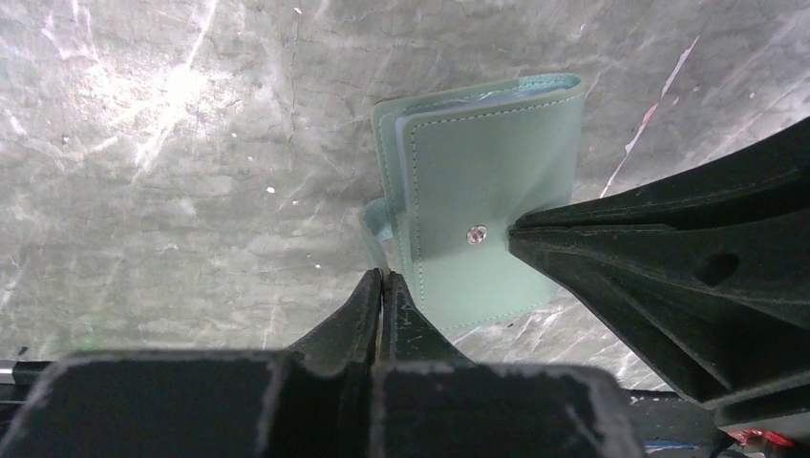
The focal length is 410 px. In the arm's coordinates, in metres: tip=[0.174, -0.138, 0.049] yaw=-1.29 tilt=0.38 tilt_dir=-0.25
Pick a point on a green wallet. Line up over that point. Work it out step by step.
Green wallet: at (479, 142)
Spot straight below the gripper: (375, 232)
Gap right in the image ~ 0.033 m
Gap up in the image ~ 0.047 m
Image right, in the arm's axes = (cos(yaw), sin(yaw)) = (cos(-1.29), sin(-1.29)) = (0.277, -0.961)
Image up, in the arm's axes = (-sin(yaw), cos(yaw)) = (0.961, 0.277)
Move = gap right * image right + gap up * image up = 0.033 * (0.277, -0.961) + 0.047 * (0.961, 0.277) = (0.054, -0.019) m
New position = tip + move = (0.174, -0.138) + (0.054, -0.019) = (0.228, -0.157) m
Length of the move = sqrt(0.054**2 + (-0.019)**2) = 0.057 m
Lined up already (within 0.02 m)? 0.057 >= 0.02, so no
